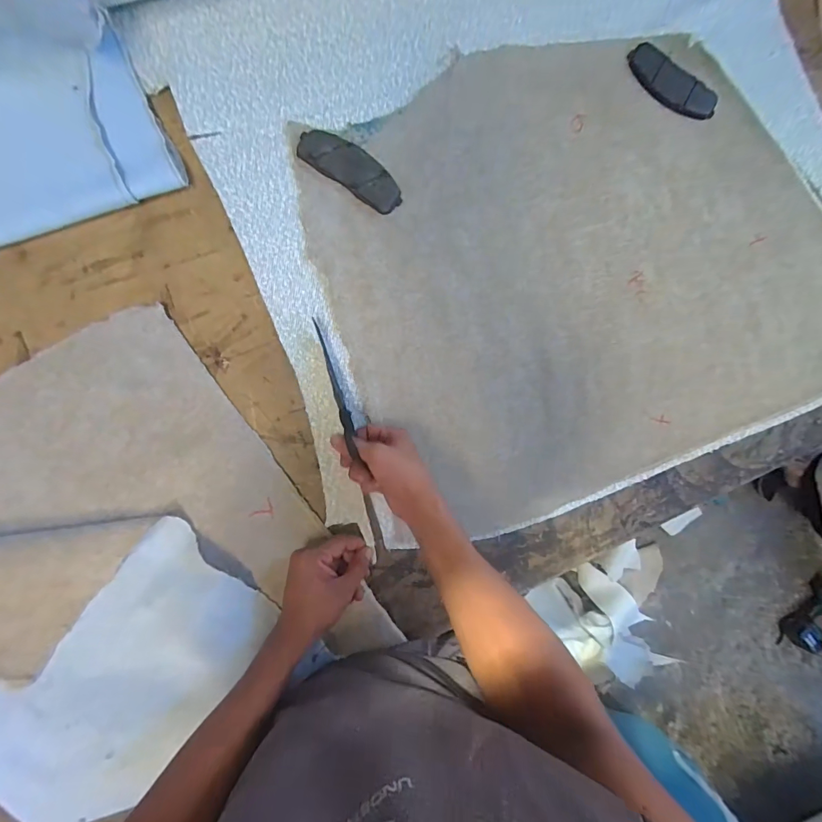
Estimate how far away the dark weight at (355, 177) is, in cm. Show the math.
Opposite edges: (301, 133), (401, 202)
Real span: about 15.9 cm
Span in the image = sqrt((401 - 301)^2 + (202 - 133)^2) = 121 px
Focal length: about 410 px
Distance from the camera = focal length * real span / span in the image = 410 * 15.9 / 121 = 53.9 cm
